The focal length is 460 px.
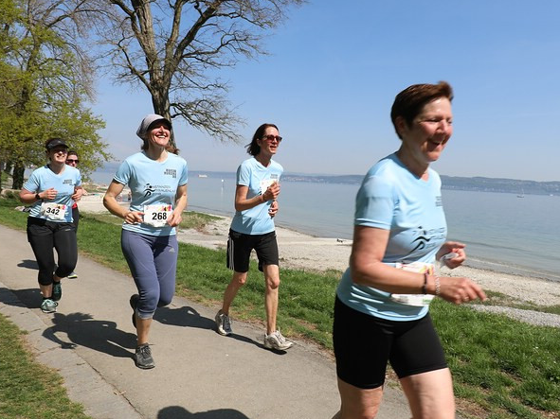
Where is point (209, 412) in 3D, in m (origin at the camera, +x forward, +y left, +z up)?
(3.48, 0.52, -1.52)

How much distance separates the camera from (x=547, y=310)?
11334 millimetres

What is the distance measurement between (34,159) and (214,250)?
1798cm

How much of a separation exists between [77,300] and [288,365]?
3.60 meters

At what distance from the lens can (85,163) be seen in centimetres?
2466

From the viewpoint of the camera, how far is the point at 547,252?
30.4 metres

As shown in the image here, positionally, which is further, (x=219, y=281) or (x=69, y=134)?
(x=69, y=134)

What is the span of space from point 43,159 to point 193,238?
12.0m

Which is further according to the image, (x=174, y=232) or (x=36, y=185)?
(x=36, y=185)

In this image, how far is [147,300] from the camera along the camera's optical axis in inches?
165

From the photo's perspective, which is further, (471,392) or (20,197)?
(20,197)

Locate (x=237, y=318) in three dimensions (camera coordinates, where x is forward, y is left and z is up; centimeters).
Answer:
(605, 54, -142)

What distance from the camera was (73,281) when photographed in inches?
302

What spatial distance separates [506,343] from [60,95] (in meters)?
24.6

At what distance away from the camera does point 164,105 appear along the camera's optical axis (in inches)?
841

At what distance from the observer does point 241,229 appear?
199 inches

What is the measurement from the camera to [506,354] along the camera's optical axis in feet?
15.4

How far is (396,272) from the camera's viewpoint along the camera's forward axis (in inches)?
77.3

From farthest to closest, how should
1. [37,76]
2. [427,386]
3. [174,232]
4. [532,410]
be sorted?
[37,76] > [174,232] > [532,410] > [427,386]

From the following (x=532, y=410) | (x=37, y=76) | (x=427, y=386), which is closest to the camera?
(x=427, y=386)

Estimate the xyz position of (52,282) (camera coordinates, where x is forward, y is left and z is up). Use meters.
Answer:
(6.01, 2.87, -0.93)

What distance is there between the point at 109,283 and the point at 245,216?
376 cm

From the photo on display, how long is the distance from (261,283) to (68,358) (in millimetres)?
3800
